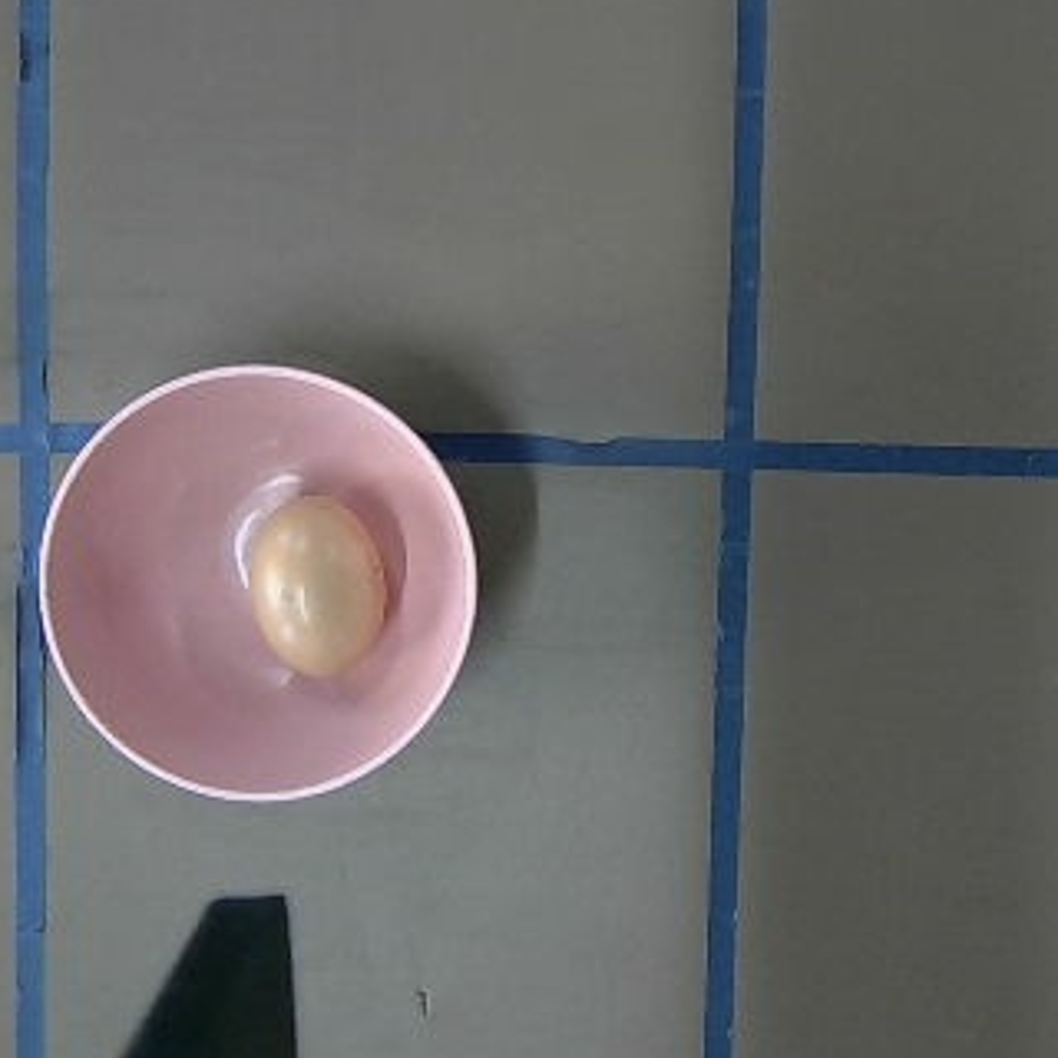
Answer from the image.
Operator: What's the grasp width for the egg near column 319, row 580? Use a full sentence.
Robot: The egg near column 319, row 580 measures 1.8 inches across.
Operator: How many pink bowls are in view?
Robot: Just one
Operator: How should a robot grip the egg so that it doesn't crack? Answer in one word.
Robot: Gently
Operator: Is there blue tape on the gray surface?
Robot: Yes, strips of blue tape cross the gray surface.
